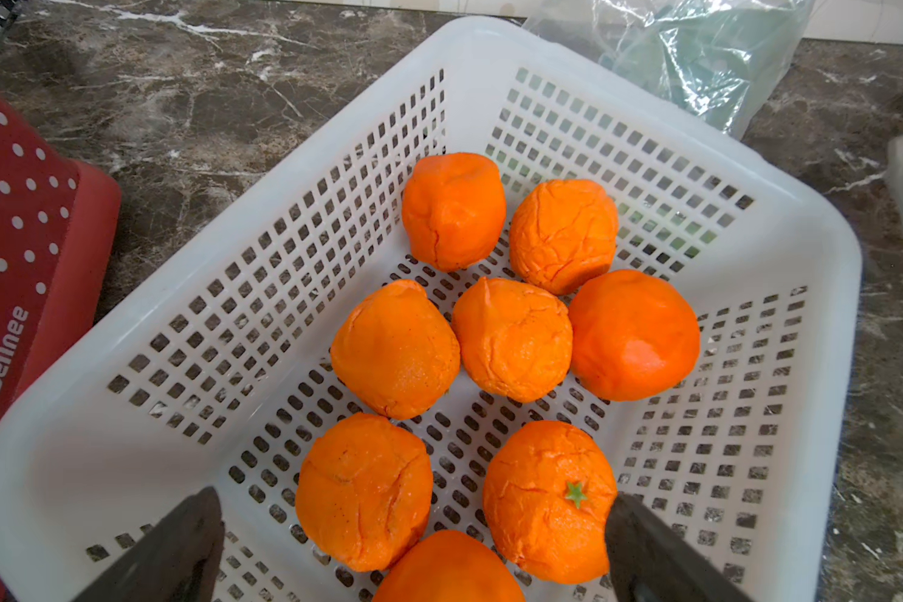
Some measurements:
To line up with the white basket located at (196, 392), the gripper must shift left.
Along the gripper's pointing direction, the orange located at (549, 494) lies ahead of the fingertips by 6.5 cm.
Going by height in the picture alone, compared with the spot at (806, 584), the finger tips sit higher.
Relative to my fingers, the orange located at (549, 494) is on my right.
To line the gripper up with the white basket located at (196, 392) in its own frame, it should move 10.7 cm left and 5.1 cm down.
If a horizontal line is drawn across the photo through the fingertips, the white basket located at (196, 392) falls above it.
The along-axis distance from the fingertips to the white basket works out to 10.0 cm.
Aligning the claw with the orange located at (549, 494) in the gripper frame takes 6.5 cm right and 7.8 cm down.
